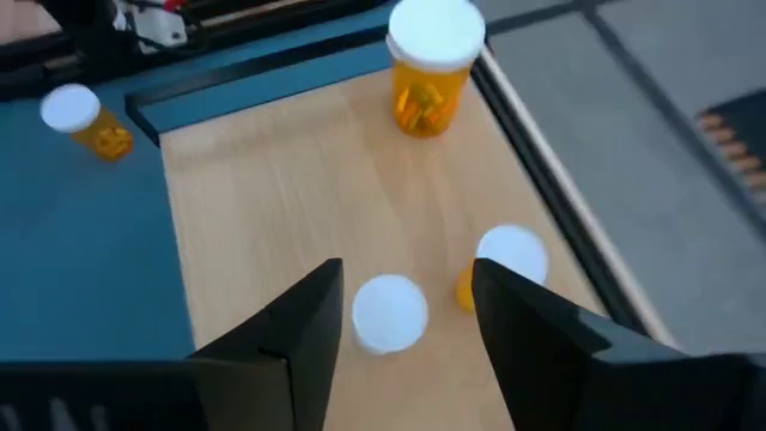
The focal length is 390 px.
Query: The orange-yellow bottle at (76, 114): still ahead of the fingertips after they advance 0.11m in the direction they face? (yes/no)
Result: Yes
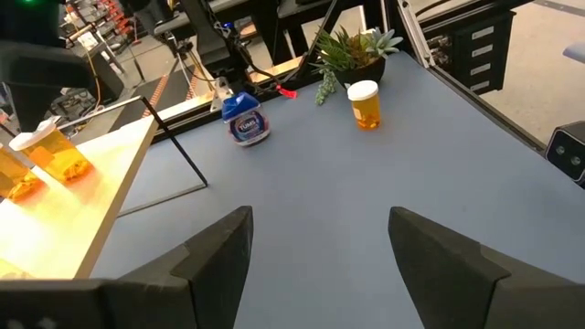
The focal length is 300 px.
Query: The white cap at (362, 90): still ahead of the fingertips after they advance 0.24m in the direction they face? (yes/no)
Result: Yes
